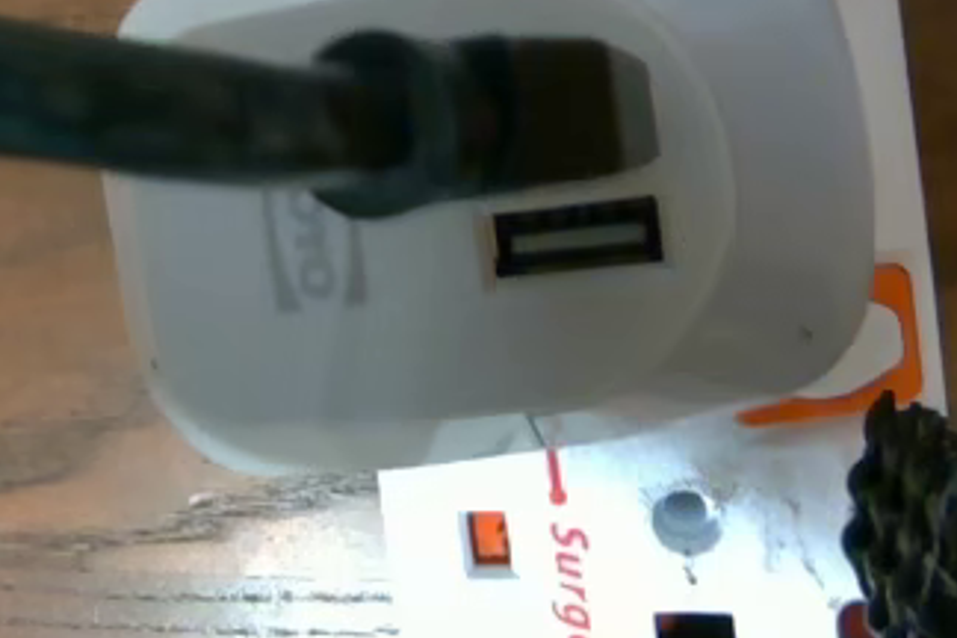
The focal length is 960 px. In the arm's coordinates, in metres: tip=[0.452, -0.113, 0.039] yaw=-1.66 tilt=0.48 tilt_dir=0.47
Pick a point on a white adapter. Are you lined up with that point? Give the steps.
White adapter: pixel (358, 344)
Spot straight below the gripper: (395, 468)
Offset right in the picture ≈ 0.004 m
Offset up in the picture ≈ 0.021 m
Picture right, in the arm's axes = (cos(yaw), sin(yaw)) = (cos(-1.66), sin(-1.66)) = (-0.089, -0.996)
Picture up, in the arm's axes = (-sin(yaw), cos(yaw)) = (0.996, -0.089)
Move = offset right × picture right + offset up × picture up = 0.004 × (-0.089, -0.996) + 0.021 × (0.996, -0.089) = (0.021, -0.006) m
Target = tip + move = (0.452, -0.113) + (0.021, -0.006) = (0.473, -0.119) m
Length of the move = √(0.021² + (-0.006)²) = 0.022 m
Lined up (within 0.02 m)? 0.022 ≥ 0.02, so no
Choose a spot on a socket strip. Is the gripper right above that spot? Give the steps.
Socket strip: pixel (627, 589)
Spot straight below the gripper: (395, 468)
Offset right in the picture ≈ 0.027 m
Offset up in the picture ≈ -0.012 m
Picture right, in the arm's axes = (cos(yaw), sin(yaw)) = (cos(-1.66), sin(-1.66)) = (-0.089, -0.996)
Picture up, in the arm's axes = (-sin(yaw), cos(yaw)) = (0.996, -0.089)
Move = offset right × picture right + offset up × picture up = 0.027 × (-0.089, -0.996) + (-0.012) × (0.996, -0.089) = (-0.014, -0.026) m
Target = tip + move = (0.452, -0.113) + (-0.014, -0.026) = (0.438, -0.139) m
Length of the move = √((-0.014)² + (-0.026)²) = 0.030 m
Lined up (within 0.02 m)? 0.030 ≥ 0.02, so no
